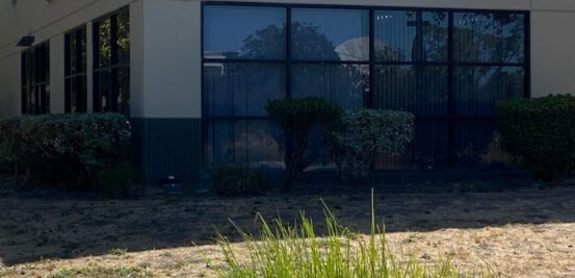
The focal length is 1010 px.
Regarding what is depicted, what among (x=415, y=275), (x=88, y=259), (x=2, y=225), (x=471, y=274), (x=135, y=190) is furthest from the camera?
(x=135, y=190)

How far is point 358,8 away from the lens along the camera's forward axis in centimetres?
1887

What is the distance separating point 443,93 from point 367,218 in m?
5.81

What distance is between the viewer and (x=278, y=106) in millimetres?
17247

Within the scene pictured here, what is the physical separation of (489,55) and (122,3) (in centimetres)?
709

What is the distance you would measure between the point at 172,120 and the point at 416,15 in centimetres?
510

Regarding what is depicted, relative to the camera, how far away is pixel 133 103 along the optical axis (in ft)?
60.8

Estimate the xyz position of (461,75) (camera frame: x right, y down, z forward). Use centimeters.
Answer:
(335, -122, 1936)

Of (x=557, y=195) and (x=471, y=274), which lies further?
(x=557, y=195)

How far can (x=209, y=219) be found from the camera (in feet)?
46.2

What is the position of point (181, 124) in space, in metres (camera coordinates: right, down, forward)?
(-1.85, -0.26, 17.85)

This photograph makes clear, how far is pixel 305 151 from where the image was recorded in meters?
18.0

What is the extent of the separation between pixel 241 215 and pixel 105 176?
3.30 m

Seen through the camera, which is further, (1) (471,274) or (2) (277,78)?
(2) (277,78)

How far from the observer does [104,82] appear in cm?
2107

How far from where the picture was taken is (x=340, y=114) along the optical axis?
17.4m

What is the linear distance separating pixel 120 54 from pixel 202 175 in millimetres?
3470

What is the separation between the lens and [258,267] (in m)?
7.57

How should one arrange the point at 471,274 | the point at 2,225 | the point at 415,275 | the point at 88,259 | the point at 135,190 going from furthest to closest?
1. the point at 135,190
2. the point at 2,225
3. the point at 88,259
4. the point at 471,274
5. the point at 415,275

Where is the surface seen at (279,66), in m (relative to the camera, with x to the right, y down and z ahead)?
(-0.15, -1.33, 18.47)

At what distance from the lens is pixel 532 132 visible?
1814cm

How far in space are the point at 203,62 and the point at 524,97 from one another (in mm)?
6327

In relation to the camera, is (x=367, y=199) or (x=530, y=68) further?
(x=530, y=68)
